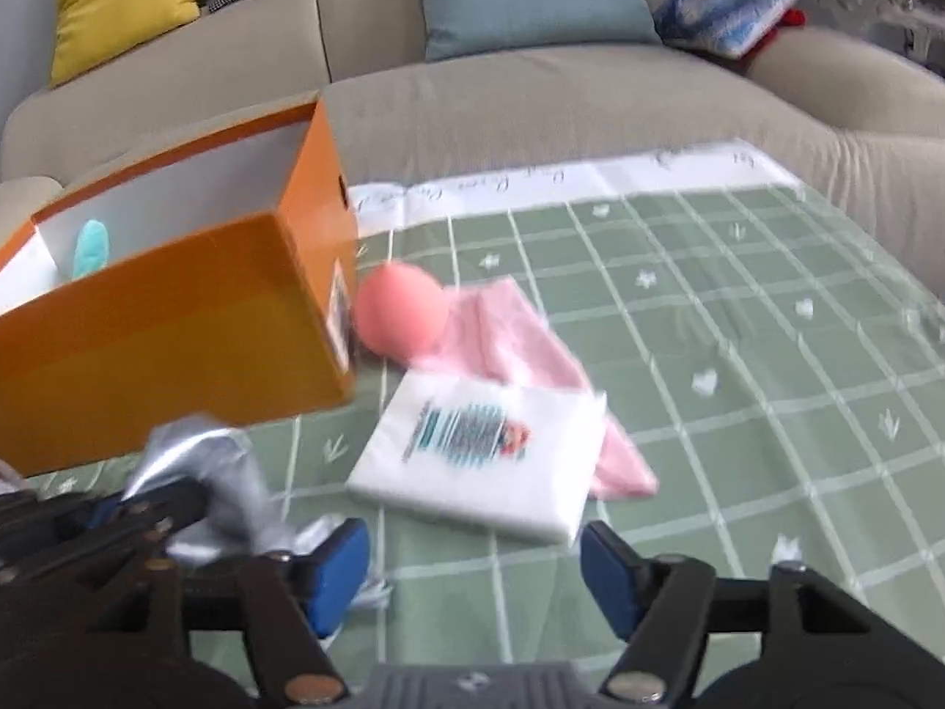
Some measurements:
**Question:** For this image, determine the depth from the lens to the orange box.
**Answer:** around 9.0 inches

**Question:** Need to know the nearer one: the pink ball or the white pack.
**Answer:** the white pack

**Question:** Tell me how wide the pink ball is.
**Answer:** around 1.9 inches

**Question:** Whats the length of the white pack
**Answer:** around 3.8 inches

